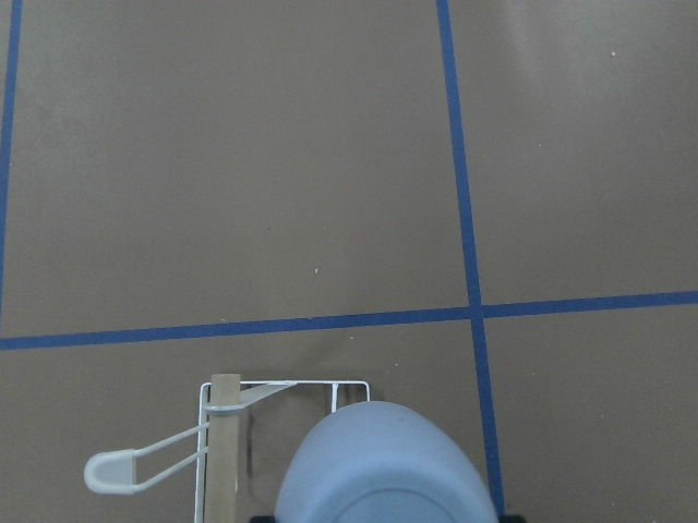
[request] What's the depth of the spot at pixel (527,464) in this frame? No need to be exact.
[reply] about 38 cm
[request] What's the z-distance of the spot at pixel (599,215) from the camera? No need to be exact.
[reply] about 41 cm
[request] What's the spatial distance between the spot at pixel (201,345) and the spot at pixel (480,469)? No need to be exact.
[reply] about 24 cm
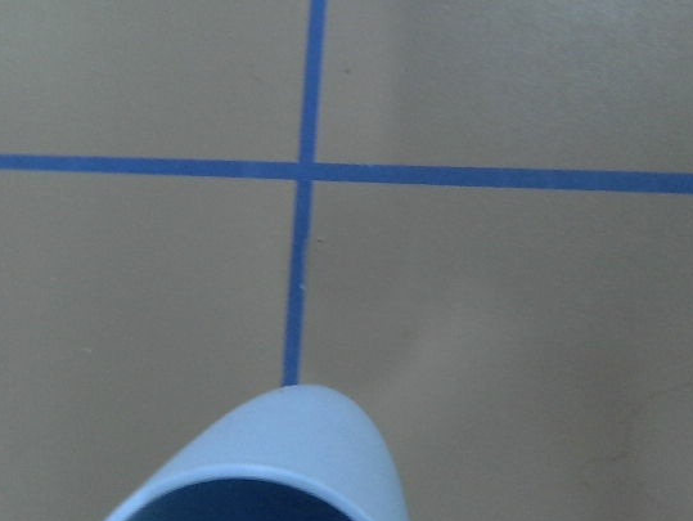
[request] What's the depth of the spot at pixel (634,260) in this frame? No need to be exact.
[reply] about 29 cm
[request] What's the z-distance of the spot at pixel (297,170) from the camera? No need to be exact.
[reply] about 34 cm
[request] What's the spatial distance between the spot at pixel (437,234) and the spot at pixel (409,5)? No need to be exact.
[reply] about 13 cm
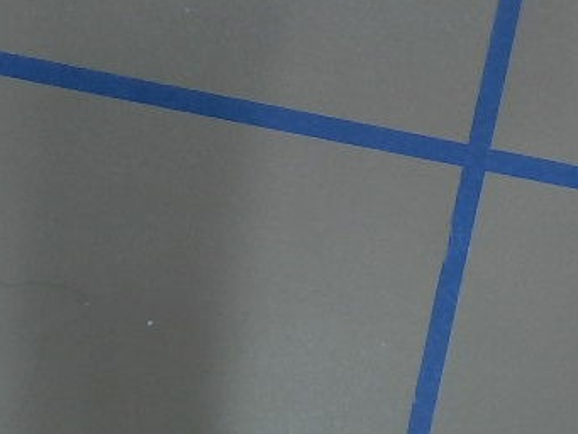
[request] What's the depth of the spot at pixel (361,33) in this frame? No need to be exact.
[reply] about 33 cm
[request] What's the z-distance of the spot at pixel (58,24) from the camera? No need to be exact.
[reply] about 33 cm
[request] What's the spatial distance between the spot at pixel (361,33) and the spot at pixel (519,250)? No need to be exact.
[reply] about 12 cm
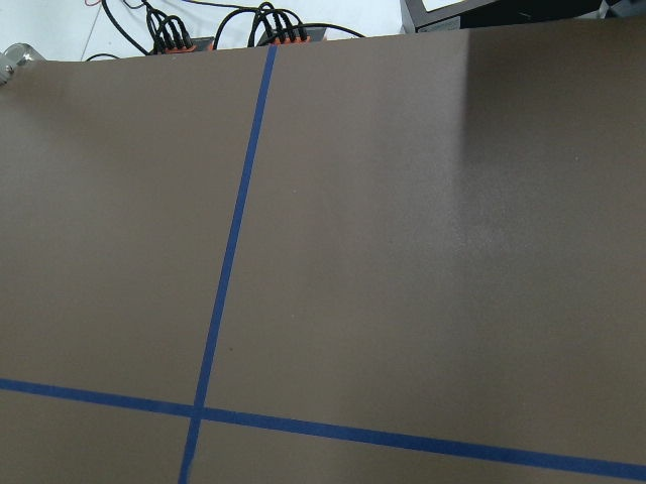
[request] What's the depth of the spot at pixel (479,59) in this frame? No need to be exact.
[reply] about 45 cm
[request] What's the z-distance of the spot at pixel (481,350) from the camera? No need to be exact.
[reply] about 36 cm
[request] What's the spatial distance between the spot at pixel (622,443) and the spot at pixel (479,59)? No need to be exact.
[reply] about 35 cm
